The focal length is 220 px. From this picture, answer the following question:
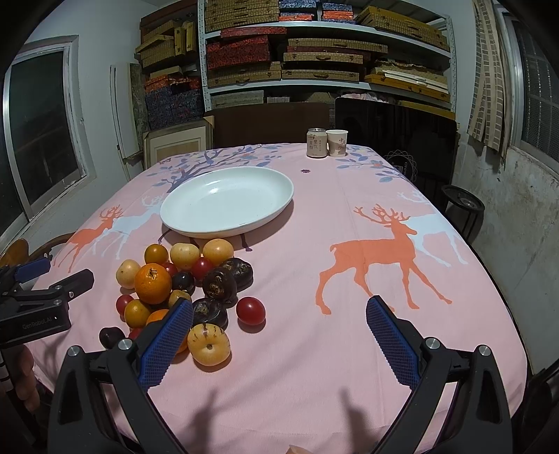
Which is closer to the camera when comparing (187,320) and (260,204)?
(187,320)

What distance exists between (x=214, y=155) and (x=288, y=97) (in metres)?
0.940

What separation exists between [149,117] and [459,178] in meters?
2.648

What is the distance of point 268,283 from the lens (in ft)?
0.845

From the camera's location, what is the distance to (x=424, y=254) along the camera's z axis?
0.272 meters

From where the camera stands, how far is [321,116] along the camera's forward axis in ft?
4.250

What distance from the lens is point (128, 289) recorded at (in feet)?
0.804

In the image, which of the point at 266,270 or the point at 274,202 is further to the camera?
the point at 274,202

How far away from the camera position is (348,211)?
1.238 ft

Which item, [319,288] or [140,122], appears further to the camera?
[140,122]

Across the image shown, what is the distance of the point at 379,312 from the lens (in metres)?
0.091

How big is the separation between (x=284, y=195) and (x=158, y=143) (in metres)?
1.556

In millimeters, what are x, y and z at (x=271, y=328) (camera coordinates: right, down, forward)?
(-10, 92, 208)

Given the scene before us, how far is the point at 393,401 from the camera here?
129mm

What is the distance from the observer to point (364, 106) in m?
1.135

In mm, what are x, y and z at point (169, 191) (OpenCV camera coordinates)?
(-292, -122, 498)

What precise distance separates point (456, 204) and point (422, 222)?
1.090 metres
